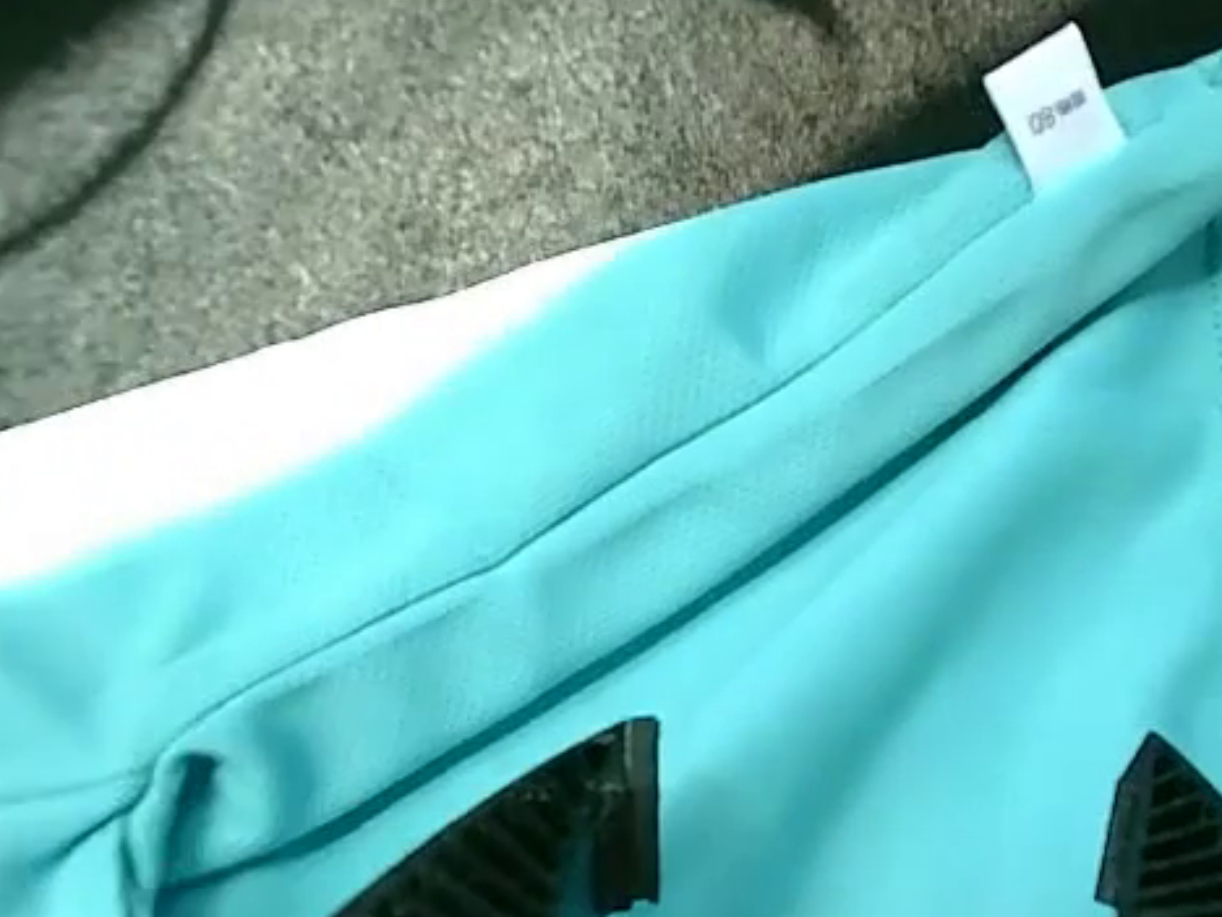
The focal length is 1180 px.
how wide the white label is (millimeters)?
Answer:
13 millimetres
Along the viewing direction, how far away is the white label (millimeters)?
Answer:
156 millimetres
